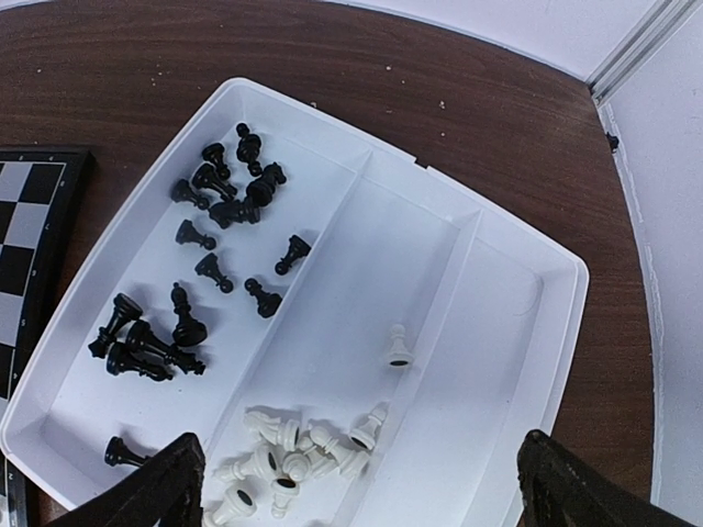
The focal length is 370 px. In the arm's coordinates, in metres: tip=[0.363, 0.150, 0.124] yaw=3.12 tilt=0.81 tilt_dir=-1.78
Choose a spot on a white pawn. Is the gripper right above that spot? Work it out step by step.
White pawn: at (353, 461)
Spot straight below the gripper: (326, 431)
Gap right in the image ≈ 0.013 m
Gap up in the image ≈ -0.016 m
Image right, in the arm's axes = (cos(yaw), sin(yaw)) = (cos(3.12), sin(3.12)) = (-1.000, 0.022)
Image up, in the arm's axes = (-sin(yaw), cos(yaw)) = (-0.022, -1.000)
Move = gap right × image right + gap up × image up = 0.013 × (-1.000, 0.022) + (-0.016) × (-0.022, -1.000) = (-0.013, 0.016) m
Target = tip + move = (0.363, 0.150) + (-0.013, 0.016) = (0.350, 0.166) m
Distance to move = √((-0.013)² + 0.016²) = 0.021 m
Lined up (within 0.02 m)? 0.021 ≥ 0.02, so no
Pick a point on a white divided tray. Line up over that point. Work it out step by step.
White divided tray: at (413, 251)
Spot straight below the gripper: (326, 431)
Gap right in the image ≈ 0.057 m
Gap up in the image ≈ 0.110 m
Image right, in the arm's axes = (cos(yaw), sin(yaw)) = (cos(3.12), sin(3.12)) = (-1.000, 0.022)
Image up, in the arm's axes = (-sin(yaw), cos(yaw)) = (-0.022, -1.000)
Move = gap right × image right + gap up × image up = 0.057 × (-1.000, 0.022) + 0.110 × (-0.022, -1.000) = (-0.059, -0.109) m
Target = tip + move = (0.363, 0.150) + (-0.059, -0.109) = (0.304, 0.041) m
Distance to move = √((-0.059)² + (-0.109)²) = 0.124 m
Lined up to begin with (within 0.02 m)? 0.124 ≥ 0.02, so no
